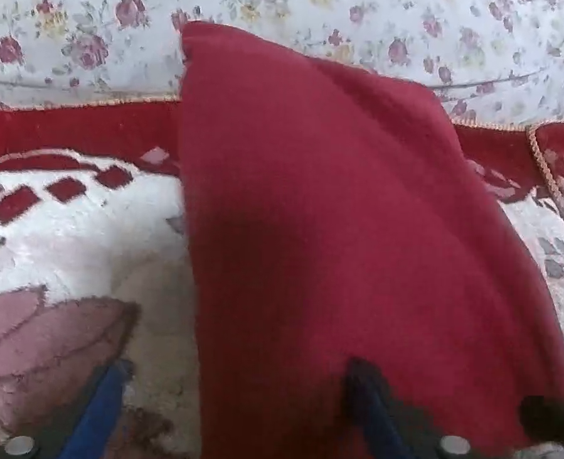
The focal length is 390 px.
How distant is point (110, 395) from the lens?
9.1 cm

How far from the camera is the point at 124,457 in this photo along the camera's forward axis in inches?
4.51

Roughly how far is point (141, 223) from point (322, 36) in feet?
0.83

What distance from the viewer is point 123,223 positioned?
194mm

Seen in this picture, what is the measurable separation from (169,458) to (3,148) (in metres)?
0.24

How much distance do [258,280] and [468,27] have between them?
436mm

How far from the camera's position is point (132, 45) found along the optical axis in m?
0.28

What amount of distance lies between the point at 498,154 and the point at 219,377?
1.449ft

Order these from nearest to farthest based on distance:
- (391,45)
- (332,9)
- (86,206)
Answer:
(86,206)
(332,9)
(391,45)

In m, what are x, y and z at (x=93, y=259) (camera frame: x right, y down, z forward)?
(-0.092, 0.014, 0.172)

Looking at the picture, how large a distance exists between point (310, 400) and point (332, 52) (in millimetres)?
325

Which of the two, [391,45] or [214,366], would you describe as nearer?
[214,366]

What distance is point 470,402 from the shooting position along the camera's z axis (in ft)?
0.42

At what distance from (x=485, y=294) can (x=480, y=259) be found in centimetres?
1.9

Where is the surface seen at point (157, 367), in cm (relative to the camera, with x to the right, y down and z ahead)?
(-5.0, 5.6, 14.3)

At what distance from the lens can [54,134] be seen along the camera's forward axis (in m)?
0.24

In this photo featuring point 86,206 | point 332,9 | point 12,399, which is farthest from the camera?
point 332,9

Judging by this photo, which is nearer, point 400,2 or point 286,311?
point 286,311

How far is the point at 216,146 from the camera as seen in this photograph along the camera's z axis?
6.44 inches

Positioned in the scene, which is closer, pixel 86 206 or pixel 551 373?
pixel 551 373

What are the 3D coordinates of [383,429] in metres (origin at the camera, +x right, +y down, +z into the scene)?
(0.026, 0.048, 0.084)

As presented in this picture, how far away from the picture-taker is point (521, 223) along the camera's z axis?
31.7 centimetres

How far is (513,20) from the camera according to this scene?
0.41 meters
